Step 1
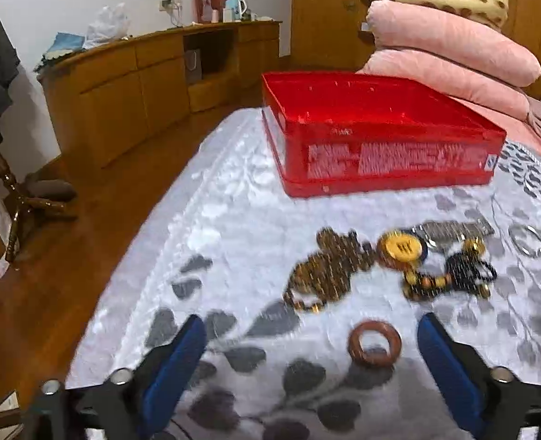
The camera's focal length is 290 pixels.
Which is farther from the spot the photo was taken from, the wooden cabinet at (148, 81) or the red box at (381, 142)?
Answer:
The wooden cabinet, it's more distant.
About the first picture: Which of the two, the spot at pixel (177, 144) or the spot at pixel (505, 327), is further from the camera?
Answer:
The spot at pixel (177, 144) is the more distant one.
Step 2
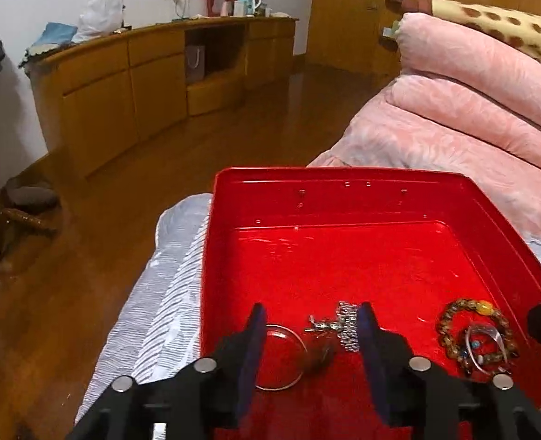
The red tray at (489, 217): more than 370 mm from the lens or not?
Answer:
No.
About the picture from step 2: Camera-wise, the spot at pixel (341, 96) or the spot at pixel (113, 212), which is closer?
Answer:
The nearer one is the spot at pixel (113, 212).
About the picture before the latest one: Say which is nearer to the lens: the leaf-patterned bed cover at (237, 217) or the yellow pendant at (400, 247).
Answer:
The yellow pendant, by the look of it.
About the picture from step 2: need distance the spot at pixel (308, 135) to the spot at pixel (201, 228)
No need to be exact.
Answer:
They're about 1390 mm apart.
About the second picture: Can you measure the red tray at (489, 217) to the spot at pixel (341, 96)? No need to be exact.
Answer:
2247 mm or so.
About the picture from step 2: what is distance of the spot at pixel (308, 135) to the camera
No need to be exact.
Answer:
Roughly 1548 mm.
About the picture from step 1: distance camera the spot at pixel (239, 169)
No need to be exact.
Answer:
282 mm or so.
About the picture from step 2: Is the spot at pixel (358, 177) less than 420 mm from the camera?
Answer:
Yes.
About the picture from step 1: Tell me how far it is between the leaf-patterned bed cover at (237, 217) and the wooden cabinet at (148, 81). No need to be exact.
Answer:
The distance is about 1534 mm.
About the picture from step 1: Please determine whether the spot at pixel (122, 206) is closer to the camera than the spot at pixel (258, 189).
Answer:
No.
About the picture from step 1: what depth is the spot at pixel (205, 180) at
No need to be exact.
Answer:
Around 269 mm.
